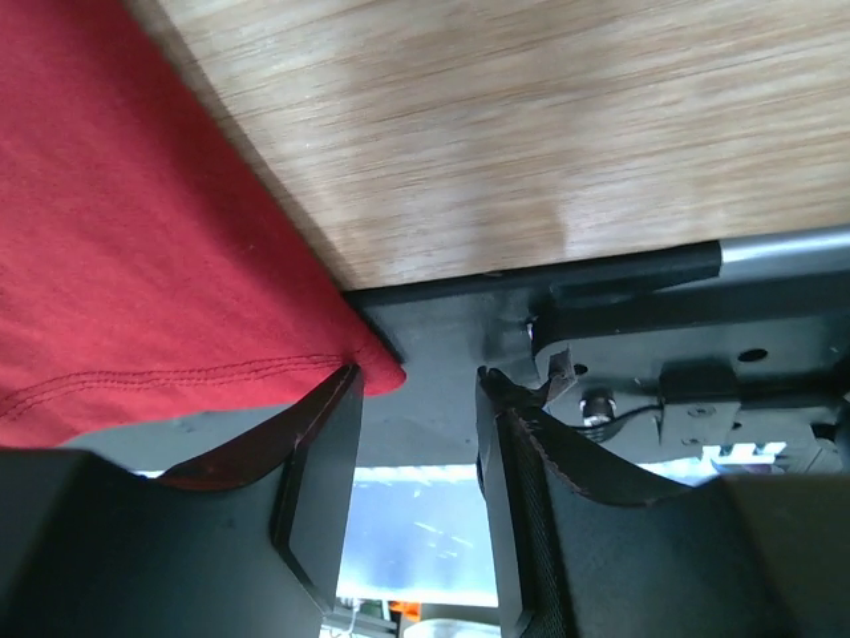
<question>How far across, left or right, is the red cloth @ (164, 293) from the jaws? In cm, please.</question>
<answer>Estimate: 6.3 cm left.</answer>
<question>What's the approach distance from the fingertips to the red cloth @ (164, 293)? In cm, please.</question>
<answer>Something like 0.6 cm.</answer>
